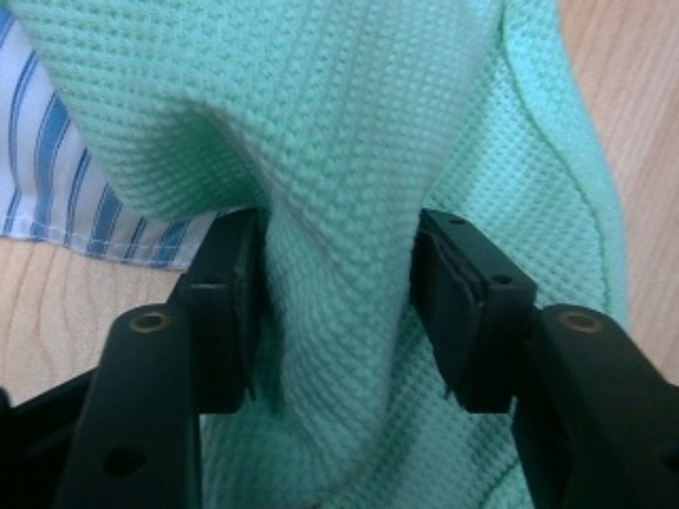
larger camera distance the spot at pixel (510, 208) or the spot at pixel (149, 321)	spot at pixel (510, 208)
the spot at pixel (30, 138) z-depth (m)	0.092
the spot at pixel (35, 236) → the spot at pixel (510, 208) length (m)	0.120
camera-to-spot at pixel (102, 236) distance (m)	0.110
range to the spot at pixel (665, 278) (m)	0.121
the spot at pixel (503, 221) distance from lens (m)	0.110
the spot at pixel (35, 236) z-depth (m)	0.114
